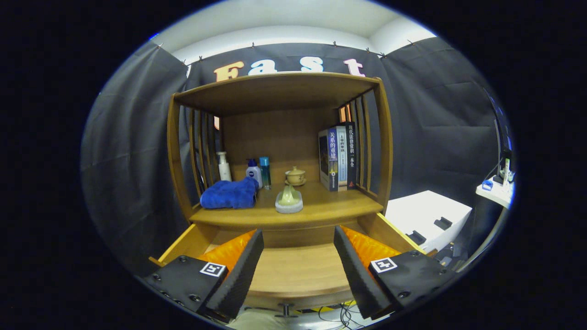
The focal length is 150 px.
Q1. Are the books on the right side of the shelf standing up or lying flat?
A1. Standing upright

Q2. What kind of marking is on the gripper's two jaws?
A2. Each jaw has a square black-and-white marker on it.

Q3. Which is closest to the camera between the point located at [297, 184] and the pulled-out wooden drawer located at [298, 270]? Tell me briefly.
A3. The pulled-out wooden drawer, it seems.

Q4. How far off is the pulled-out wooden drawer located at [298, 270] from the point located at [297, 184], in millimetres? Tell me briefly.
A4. Around 389 millimeters.

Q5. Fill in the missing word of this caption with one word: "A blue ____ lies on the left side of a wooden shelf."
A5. Cloth

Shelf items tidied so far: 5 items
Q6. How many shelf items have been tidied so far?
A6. 5 items

